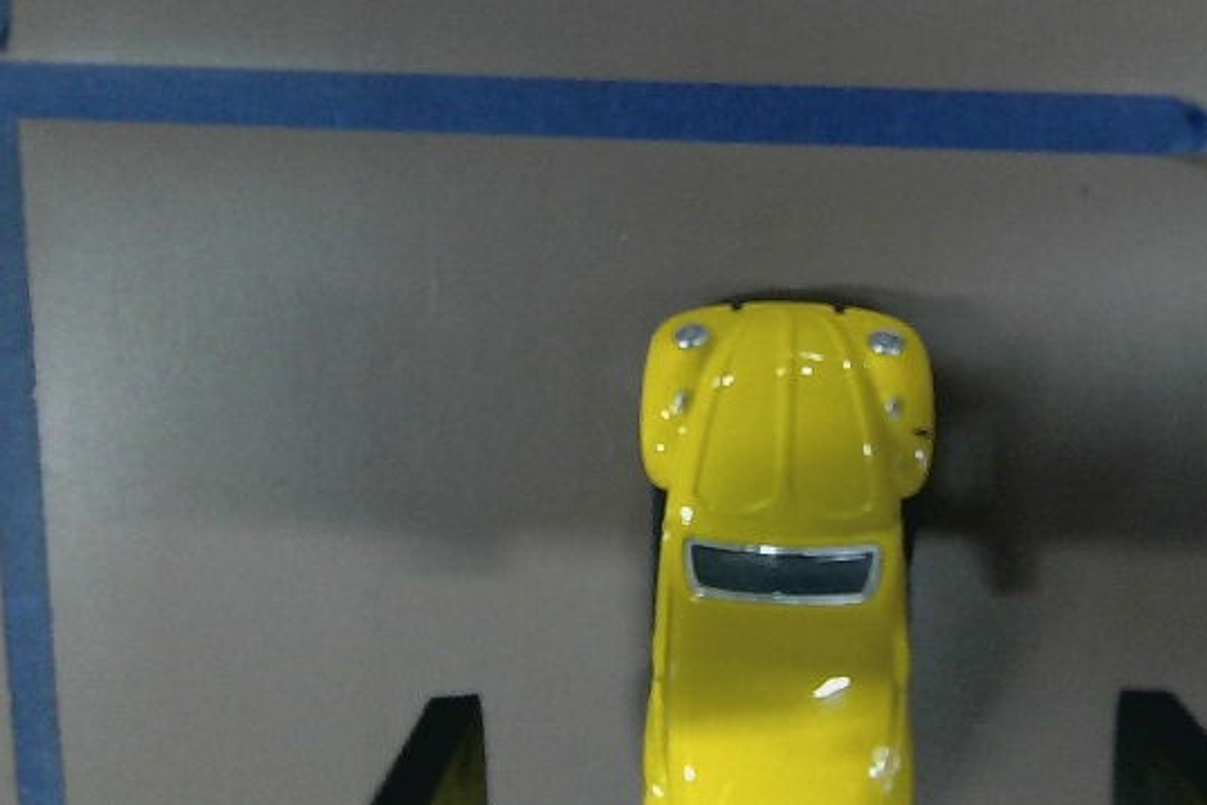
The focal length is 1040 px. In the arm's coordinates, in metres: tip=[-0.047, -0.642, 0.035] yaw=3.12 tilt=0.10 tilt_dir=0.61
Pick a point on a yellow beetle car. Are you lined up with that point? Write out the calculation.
Yellow beetle car: at (779, 581)
Going straight down, the gripper lands at: (804, 708)
Error right in the picture: about -0.004 m
Error up in the picture: about 0.019 m
Picture right, in the arm's axes = (cos(yaw), sin(yaw)) = (cos(3.12), sin(3.12)) = (-1.000, 0.022)
Picture up, in the arm's axes = (-sin(yaw), cos(yaw)) = (-0.022, -1.000)
Move = error right * picture right + error up * picture up = -0.004 * (-1.000, 0.022) + 0.019 * (-0.022, -1.000) = (0.004, -0.019) m
New position = tip + move = (-0.047, -0.642) + (0.004, -0.019) = (-0.043, -0.661) m
Length of the move = sqrt(0.004^2 + (-0.019)^2) = 0.019 m
Lined up (within 0.02 m)? 0.019 < 0.02, so yes
